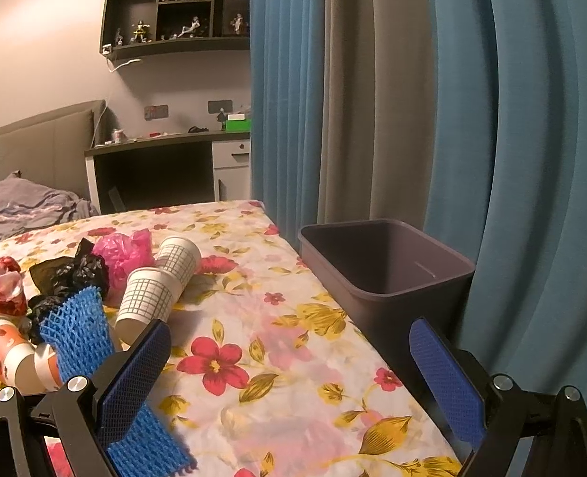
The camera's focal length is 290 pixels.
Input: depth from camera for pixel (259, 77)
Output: around 1.227 m
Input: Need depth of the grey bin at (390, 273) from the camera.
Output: around 0.593 m
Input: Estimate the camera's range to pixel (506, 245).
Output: around 0.319 m
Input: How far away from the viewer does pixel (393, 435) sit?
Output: around 0.193 m
